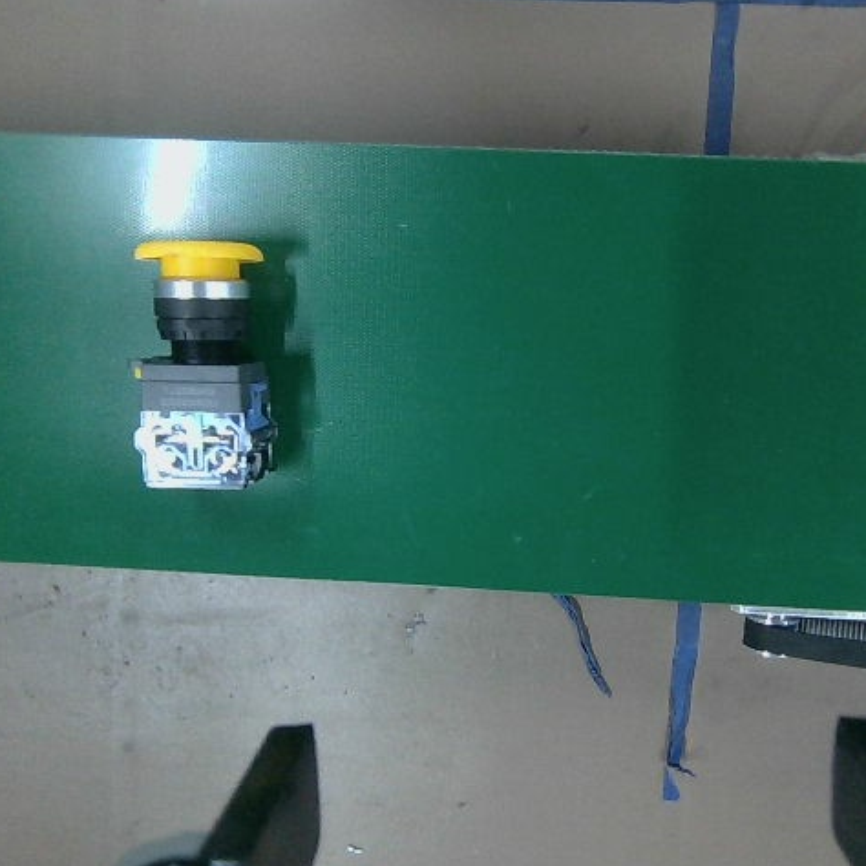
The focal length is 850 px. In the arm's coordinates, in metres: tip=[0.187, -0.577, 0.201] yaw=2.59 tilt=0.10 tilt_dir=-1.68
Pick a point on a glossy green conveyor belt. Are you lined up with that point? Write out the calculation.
Glossy green conveyor belt: pixel (623, 375)
Where the gripper would land: (561, 592)
Gap right in the picture ≈ 0.023 m
Gap up in the picture ≈ 0.075 m
Picture right, in the arm's axes = (cos(yaw), sin(yaw)) = (cos(2.59), sin(2.59)) = (-0.852, 0.524)
Picture up, in the arm's axes = (-sin(yaw), cos(yaw)) = (-0.524, -0.852)
Move = gap right × picture right + gap up × picture up = 0.023 × (-0.852, 0.524) + 0.075 × (-0.524, -0.852) = (-0.059, -0.052) m
Goal = tip + move = (0.187, -0.577) + (-0.059, -0.052) = (0.128, -0.629) m
Length of the move = √((-0.059)² + (-0.052)²) = 0.079 m
Lined up (within 0.02 m)? 0.079 ≥ 0.02, so no
